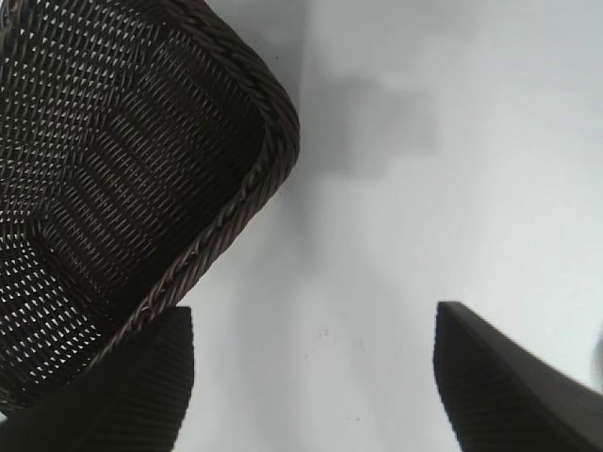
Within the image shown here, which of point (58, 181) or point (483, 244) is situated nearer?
point (483, 244)

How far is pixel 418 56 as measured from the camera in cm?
29.0

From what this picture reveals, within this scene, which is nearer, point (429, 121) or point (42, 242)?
point (429, 121)

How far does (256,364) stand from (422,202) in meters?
0.159

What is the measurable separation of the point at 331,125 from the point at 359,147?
24 mm

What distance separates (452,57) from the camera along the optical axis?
11.17 inches

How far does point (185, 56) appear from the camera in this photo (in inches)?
13.41

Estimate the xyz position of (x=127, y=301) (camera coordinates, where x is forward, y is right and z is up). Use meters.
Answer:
(0.372, -0.135, -0.066)

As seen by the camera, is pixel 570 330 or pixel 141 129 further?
pixel 141 129

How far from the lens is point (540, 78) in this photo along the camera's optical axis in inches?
10.57

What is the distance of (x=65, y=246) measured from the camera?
0.370 meters

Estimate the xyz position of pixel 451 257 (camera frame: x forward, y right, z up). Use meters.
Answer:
(0.289, 0.088, -0.025)

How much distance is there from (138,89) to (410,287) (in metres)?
0.238

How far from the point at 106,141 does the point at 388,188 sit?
0.214 m

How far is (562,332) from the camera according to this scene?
0.271 metres

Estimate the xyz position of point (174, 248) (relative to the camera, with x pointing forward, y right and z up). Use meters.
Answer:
(0.354, -0.095, -0.024)

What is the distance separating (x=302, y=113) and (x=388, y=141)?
0.197 ft

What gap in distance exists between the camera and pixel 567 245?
0.879 feet

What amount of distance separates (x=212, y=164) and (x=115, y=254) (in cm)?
11.1

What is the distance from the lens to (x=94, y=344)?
37.4 centimetres

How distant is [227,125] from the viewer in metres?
0.331
